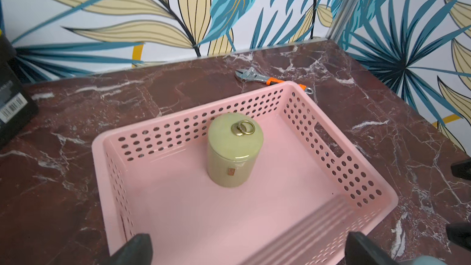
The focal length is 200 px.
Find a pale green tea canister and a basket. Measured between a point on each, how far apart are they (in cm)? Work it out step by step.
Pale green tea canister: at (235, 132), depth ~ 28.2 cm
Basket: at (247, 244), depth ~ 29.0 cm
Offset in the image plane ~ 14.9 cm
Depth offset = 29.0 - 28.2 = 0.8 cm
Straight-line distance = sqrt(offset in the image plane**2 + depth offset**2) = sqrt(14.9**2 + 0.8**2) = 14.9 cm
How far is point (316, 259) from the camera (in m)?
0.261
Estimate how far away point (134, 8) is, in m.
0.414
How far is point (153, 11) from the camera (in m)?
0.435
